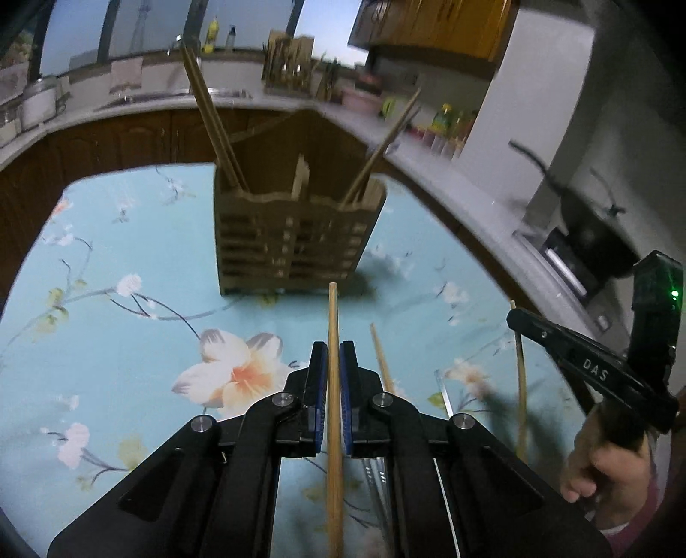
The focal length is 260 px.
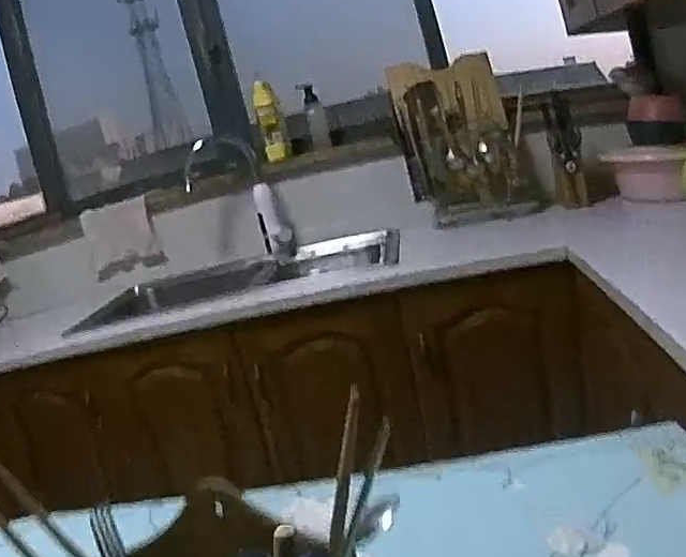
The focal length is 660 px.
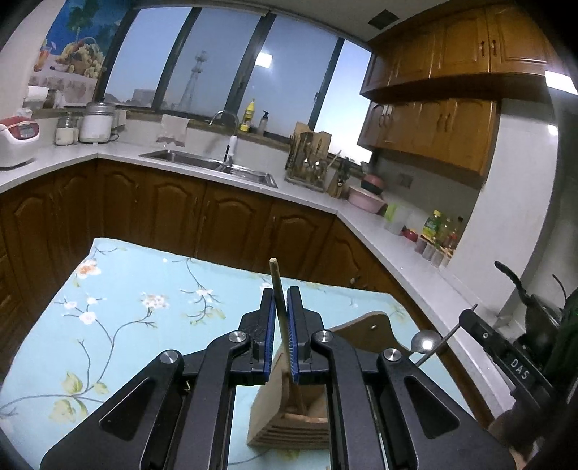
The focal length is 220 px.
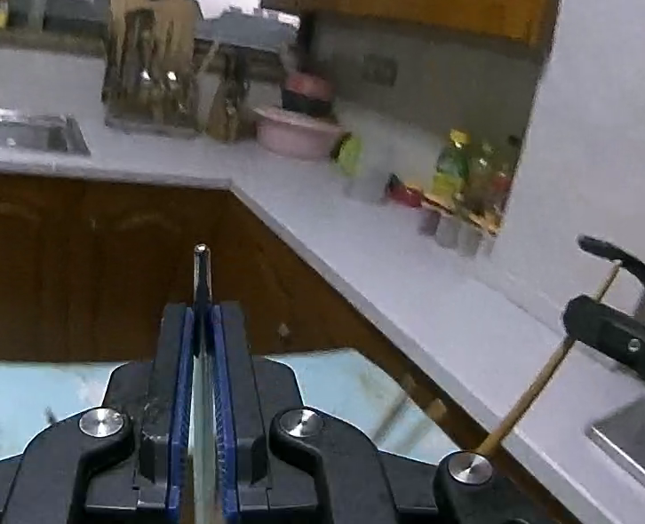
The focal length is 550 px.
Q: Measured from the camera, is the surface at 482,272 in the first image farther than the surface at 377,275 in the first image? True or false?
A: true
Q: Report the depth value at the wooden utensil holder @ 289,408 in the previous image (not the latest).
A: 13.4 cm, roughly.
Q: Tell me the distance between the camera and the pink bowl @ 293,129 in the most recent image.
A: Looks like 167.6 cm.
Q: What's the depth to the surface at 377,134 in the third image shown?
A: Roughly 138.0 cm.
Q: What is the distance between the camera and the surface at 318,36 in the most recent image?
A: Looks like 202.1 cm.
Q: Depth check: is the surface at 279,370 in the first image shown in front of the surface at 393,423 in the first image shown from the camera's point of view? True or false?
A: false
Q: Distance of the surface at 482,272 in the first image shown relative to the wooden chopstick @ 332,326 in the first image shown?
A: Estimated: 42.5 cm.
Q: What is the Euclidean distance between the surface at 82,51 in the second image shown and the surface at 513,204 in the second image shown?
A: The distance is about 145.7 cm.
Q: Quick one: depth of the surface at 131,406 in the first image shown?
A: 15.3 cm, roughly.
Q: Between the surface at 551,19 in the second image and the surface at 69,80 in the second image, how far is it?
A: About 154.9 cm apart.
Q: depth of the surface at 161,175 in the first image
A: It's about 40.5 cm away.
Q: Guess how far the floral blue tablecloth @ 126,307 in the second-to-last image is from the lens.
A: I'd say 28.4 cm.
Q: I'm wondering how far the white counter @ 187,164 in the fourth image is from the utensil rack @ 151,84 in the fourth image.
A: Around 32.4 cm, point to point.
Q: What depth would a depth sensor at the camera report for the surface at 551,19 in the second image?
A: About 184.1 cm.
